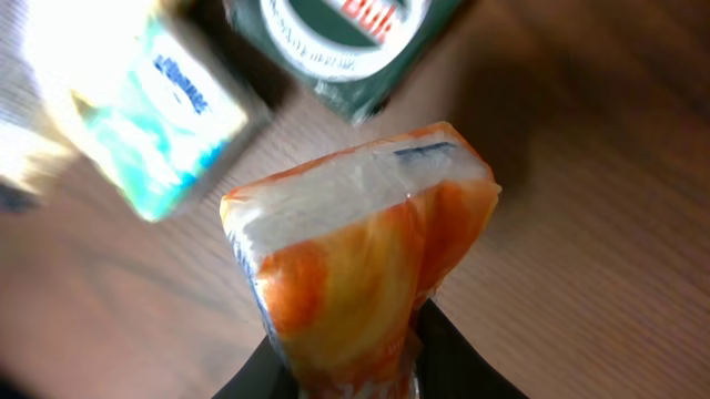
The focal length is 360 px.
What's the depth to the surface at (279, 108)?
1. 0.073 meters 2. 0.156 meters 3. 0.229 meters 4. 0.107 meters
2.
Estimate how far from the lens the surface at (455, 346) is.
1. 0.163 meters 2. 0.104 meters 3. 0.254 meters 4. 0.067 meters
4.
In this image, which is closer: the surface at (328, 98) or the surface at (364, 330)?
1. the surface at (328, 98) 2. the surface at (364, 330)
2.
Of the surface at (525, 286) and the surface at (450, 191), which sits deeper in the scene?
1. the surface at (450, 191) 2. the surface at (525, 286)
2.
